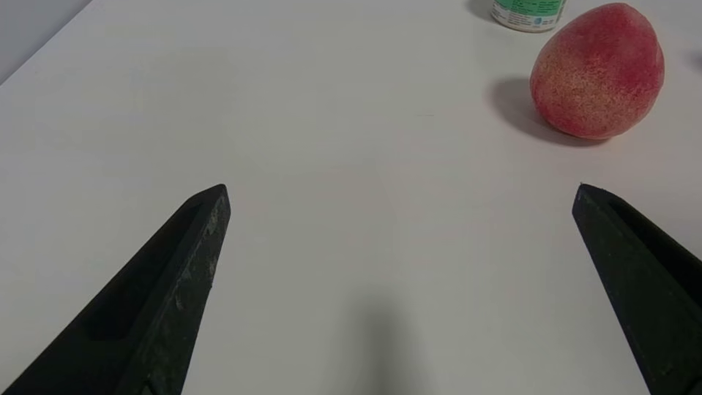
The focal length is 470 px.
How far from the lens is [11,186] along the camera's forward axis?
24.4 centimetres

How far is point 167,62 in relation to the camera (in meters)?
0.341

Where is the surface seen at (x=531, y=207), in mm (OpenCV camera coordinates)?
(96, 5, 249)

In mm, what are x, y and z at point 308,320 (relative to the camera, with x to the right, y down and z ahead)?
(-17, 51, 194)

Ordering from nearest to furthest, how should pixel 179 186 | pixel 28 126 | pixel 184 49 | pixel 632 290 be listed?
pixel 632 290
pixel 179 186
pixel 28 126
pixel 184 49

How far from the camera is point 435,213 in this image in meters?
0.242

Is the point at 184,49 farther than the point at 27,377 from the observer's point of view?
Yes

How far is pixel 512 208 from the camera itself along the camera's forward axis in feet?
0.812

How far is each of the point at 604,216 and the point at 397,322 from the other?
10.8 centimetres

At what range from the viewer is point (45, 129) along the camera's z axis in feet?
0.914

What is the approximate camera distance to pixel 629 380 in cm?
17.9

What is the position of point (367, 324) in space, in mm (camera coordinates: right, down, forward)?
(7, 53, 194)

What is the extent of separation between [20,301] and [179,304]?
0.152 m

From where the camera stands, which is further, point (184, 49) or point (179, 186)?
point (184, 49)

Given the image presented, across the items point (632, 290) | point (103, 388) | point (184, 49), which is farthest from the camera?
point (184, 49)

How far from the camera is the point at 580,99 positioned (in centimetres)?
26.5

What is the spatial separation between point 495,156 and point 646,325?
0.649 feet

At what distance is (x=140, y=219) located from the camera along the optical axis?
0.759ft

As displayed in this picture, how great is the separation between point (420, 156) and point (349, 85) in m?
0.086

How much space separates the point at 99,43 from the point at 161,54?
0.051 metres

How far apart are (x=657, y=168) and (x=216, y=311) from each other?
26.2 cm

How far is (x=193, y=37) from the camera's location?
0.370m

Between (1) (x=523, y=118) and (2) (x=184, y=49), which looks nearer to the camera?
(1) (x=523, y=118)
